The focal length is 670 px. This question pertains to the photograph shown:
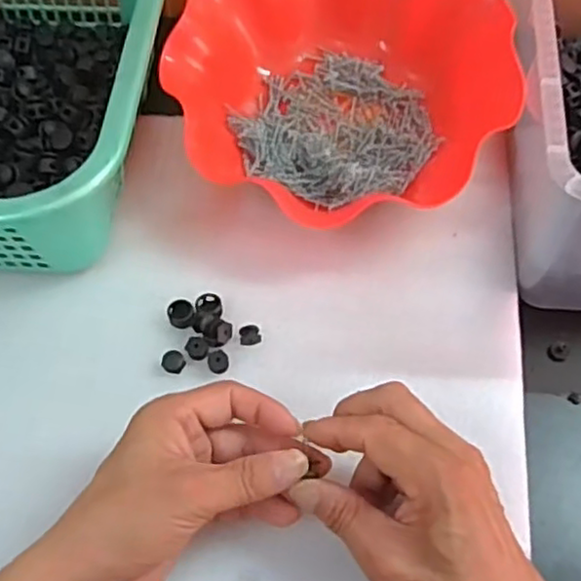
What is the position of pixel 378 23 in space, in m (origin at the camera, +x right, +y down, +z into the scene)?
(0.064, -0.189, 0.527)

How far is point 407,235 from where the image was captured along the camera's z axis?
470 mm

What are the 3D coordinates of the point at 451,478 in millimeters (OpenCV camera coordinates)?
(71, 85, 291)

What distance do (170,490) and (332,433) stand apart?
84 mm

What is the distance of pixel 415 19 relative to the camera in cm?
51.7

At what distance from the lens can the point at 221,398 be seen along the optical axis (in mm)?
345

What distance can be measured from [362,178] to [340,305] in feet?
0.278

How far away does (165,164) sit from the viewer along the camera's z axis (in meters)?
0.510

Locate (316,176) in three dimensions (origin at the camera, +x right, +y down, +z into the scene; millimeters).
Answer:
(18, -74, 482)

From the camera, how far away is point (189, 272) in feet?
1.510

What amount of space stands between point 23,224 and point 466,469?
10.83 inches

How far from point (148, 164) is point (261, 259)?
0.379ft

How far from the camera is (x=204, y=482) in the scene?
308mm

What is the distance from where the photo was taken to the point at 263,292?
0.453 metres

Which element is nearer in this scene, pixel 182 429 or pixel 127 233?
pixel 182 429

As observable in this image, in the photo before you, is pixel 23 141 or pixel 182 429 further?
pixel 23 141

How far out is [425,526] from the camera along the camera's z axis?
0.975 ft

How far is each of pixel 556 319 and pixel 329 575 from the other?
228 mm

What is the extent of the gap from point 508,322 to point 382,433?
16.1 cm

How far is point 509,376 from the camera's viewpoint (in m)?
0.412
